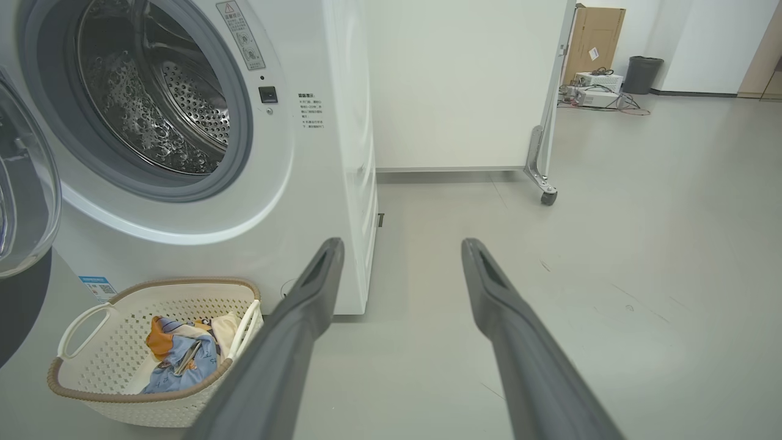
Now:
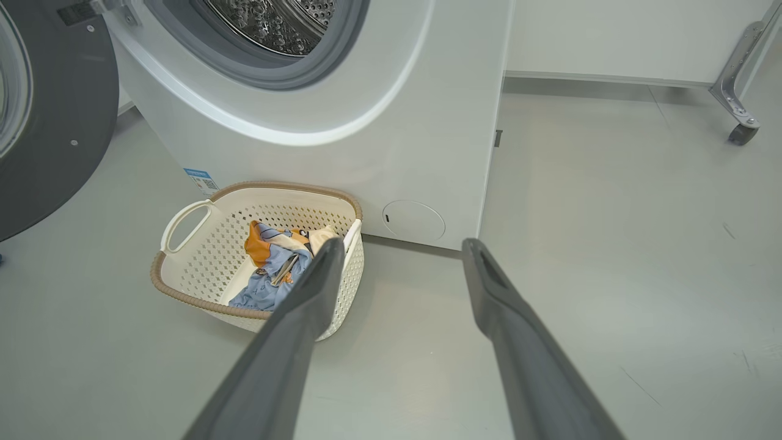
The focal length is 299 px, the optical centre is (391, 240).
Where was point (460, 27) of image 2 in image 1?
[312, 161]
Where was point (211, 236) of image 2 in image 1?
[109, 337]
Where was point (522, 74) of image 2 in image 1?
[393, 171]
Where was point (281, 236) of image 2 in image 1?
[184, 326]
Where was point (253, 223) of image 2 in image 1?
[154, 319]
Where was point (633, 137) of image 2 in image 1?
[477, 209]
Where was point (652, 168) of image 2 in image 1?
[492, 230]
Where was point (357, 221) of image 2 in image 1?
[255, 301]
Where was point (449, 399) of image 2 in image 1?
out of view
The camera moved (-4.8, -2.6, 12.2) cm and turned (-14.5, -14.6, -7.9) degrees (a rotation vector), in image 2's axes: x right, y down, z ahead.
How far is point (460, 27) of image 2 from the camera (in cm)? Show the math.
In image 1: (312, 161)
Lens distortion: small
With the camera's turn undone = (312, 161) rotated by (14.5, 14.6, 7.9) degrees = (404, 70)
Parallax in x = 404 − 460 = -56 px
Pixels from centre = 404 − 391 = 13 px
Depth = (focal length × move right − pixels from centre × move ahead) ÷ parallax = (299 × (-4.8) − 13 × 12.2) ÷ (-56) = (-1435.2 − 158.6) ÷ (-56) = -1593.8 ÷ (-56) = 28.5 cm
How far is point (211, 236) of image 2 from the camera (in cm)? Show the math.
In image 1: (109, 337)
Lens distortion: too large to triangulate
Depth by eye ≈ 51.1 cm
